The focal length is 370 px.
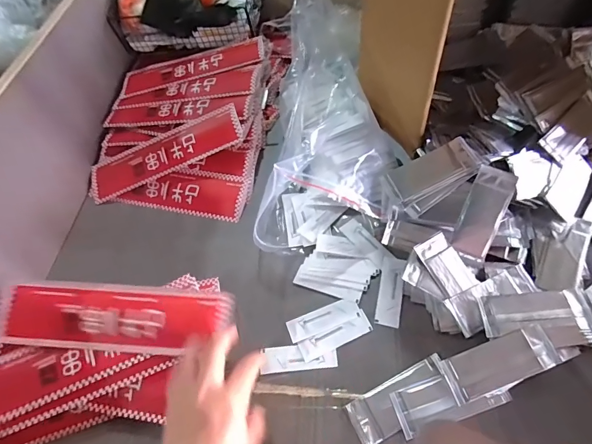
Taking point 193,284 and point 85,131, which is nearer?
point 193,284

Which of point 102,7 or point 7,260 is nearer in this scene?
point 7,260

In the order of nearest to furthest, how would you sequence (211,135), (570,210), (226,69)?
(570,210)
(211,135)
(226,69)

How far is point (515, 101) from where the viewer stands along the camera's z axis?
20.59 inches

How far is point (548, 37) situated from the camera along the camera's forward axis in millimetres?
613

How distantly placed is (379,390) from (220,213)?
33.6 cm

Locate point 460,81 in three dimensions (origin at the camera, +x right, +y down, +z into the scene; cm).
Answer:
(27.8, -23.7, 62.2)

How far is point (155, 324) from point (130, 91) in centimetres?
47.9

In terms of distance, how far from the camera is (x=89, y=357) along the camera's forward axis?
437 mm

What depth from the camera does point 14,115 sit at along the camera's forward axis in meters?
0.522

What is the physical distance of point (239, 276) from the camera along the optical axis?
1.763 feet

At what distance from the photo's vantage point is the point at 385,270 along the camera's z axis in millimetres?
501

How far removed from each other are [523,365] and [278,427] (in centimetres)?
28.2

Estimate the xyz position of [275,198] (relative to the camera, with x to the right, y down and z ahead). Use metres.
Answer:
(-0.031, -0.037, 0.580)

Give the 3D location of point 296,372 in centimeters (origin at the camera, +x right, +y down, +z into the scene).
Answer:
(0.0, 18.0, 45.1)

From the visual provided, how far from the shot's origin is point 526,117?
20.45 inches

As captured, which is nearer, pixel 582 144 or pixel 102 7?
pixel 582 144

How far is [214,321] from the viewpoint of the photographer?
0.426m

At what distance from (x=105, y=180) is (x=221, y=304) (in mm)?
357

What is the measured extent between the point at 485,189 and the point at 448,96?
0.218m

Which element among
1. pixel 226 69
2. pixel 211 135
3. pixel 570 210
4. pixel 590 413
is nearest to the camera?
pixel 590 413

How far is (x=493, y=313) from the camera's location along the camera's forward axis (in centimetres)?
43.2

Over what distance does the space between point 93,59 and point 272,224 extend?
44.9 centimetres
